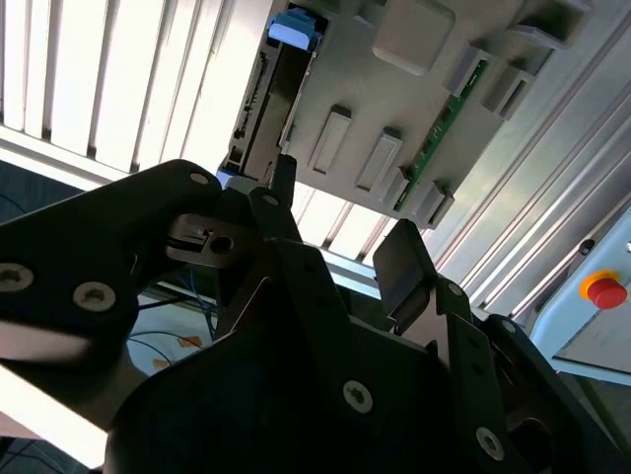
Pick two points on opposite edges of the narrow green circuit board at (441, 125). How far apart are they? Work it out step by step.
Actual size ≈ 11.7 cm
Endpoints: (400, 195), (481, 60)
Size in the image = √((481 - 400)² + (195 - 60)²) = 157 px
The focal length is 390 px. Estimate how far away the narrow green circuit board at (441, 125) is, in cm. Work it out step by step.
Depth = focal length · actual size / size in the image = 390 · 11.7 / 157 = 29.1 cm
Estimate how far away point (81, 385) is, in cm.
6.2
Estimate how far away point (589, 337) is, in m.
0.418
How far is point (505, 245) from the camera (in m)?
0.400
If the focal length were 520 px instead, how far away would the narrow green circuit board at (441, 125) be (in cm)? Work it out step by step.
Depth = focal length · actual size / size in the image = 520 · 11.7 / 157 = 38.8 cm
